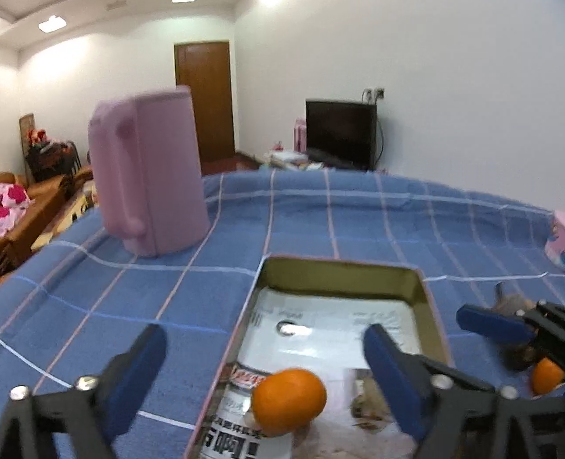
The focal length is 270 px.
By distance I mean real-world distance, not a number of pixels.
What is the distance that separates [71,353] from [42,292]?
109 millimetres

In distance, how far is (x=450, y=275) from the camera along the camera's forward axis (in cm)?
29.4

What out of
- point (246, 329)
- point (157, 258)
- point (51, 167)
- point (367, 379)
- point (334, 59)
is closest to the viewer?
point (367, 379)

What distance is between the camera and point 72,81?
2.617 meters

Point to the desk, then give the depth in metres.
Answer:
(95,305), 0.233 metres

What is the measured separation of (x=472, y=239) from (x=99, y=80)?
4492 mm

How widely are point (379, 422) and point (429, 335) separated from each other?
0.079 meters

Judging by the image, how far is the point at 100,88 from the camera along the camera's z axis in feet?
9.523

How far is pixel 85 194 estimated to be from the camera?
60.38 inches

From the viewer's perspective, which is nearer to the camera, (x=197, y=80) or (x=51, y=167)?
(x=51, y=167)

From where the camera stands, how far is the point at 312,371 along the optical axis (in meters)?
0.185

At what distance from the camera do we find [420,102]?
4.188 feet

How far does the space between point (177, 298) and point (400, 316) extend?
0.224m

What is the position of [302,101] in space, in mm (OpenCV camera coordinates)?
(209, -1248, 2408)

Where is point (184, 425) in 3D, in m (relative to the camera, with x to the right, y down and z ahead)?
(-0.064, 0.131, 0.136)

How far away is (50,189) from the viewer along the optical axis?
2.221 metres

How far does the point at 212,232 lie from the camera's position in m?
0.393

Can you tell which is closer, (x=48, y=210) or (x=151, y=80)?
(x=48, y=210)
